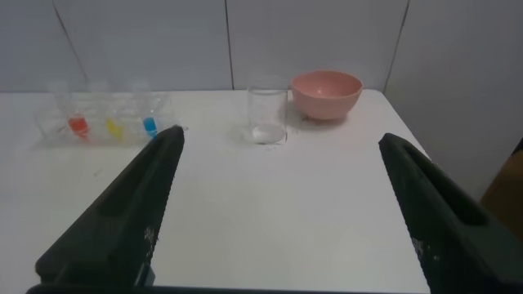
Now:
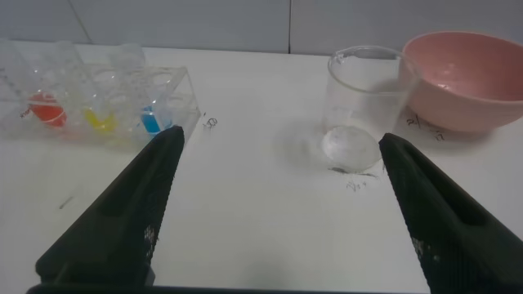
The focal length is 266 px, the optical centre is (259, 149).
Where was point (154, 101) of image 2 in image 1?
[152, 111]
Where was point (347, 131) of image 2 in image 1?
[265, 124]
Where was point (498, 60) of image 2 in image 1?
[344, 83]
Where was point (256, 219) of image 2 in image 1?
[214, 168]
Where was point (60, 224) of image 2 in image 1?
[97, 183]
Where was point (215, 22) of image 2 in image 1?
[184, 72]
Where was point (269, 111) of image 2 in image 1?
[221, 120]
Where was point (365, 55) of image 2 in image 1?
[281, 87]
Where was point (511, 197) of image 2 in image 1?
[348, 146]
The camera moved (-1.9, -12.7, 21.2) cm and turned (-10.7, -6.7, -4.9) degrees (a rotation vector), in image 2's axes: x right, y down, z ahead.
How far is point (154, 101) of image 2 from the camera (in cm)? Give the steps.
Same point in image 1: (152, 111)
Lens distortion: small
Without the rotation = (152, 111) rotated by (10.7, 6.7, 4.9) degrees = (188, 53)
Parallax in y = 53 - 101 = -48 px
Pixels from centre = 53 - 149 = -96 px
Depth = (focal length × move down - pixels from centre × move ahead) / parallax = (266 × (-12.7) - (-96) × 21.2) / (-48) = (-3378.2 - (-2035.2)) / (-48) = -1343 / (-48) = 28.0 cm
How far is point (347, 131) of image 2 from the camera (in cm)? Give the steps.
Same point in image 1: (265, 124)
Lens distortion: small
Without the rotation = (265, 124) rotated by (10.7, 6.7, 4.9) degrees = (302, 74)
Parallax in y = 74 - 131 = -57 px
Pixels from centre = 74 - 149 = -75 px
Depth = (focal length × move down - pixels from centre × move ahead) / parallax = (266 × (-12.7) - (-75) × 21.2) / (-57) = (-3378.2 - (-1590)) / (-57) = -1788.2 / (-57) = 31.4 cm
